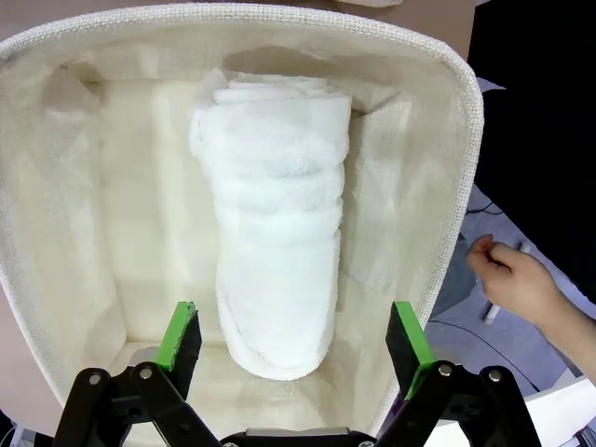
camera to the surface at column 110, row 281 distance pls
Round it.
0.24 meters
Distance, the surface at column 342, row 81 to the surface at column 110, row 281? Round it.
0.23 meters
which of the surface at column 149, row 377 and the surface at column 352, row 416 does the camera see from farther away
the surface at column 352, row 416
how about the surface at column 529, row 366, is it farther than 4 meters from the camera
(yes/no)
no
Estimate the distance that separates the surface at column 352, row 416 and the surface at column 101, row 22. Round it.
0.28 meters
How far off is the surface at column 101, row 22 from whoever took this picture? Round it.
0.09 meters
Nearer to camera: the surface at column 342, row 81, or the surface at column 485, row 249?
the surface at column 342, row 81
